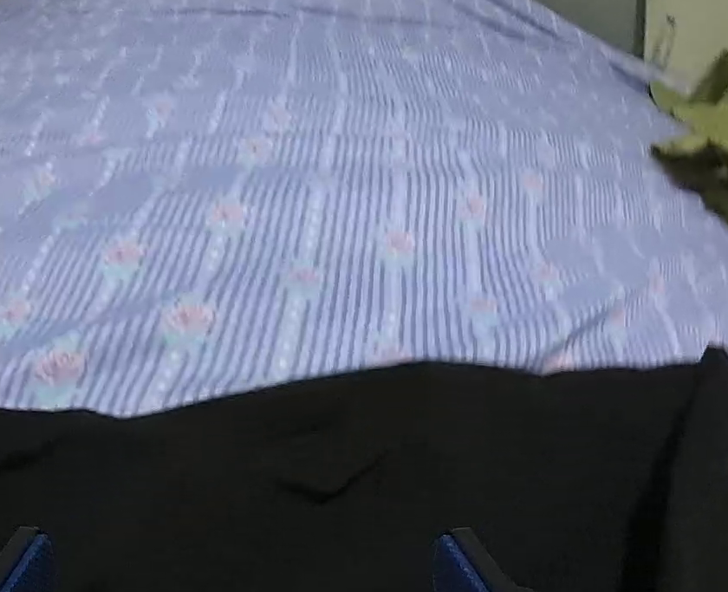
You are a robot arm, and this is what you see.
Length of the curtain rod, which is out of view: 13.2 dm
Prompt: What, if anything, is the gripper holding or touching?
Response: The gripper's tips are positioned over the black fabric, but it is not clear whether they are touching it.

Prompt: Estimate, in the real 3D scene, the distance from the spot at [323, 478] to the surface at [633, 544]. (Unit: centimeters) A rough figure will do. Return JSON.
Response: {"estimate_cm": 14}

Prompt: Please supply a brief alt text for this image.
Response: Black cloth on a floral striped sheet

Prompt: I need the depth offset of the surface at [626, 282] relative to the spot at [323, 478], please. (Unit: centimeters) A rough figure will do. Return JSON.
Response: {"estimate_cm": 17}

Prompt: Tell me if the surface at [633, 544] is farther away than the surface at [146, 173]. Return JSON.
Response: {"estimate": false}

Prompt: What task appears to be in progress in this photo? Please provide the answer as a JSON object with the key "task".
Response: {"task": "handling or arranging fabric on a bed-like surface"}

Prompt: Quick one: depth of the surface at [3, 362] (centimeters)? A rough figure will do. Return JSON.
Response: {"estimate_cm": 22}

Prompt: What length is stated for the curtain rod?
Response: The stated length of the curtain rod is 13.2 dm.

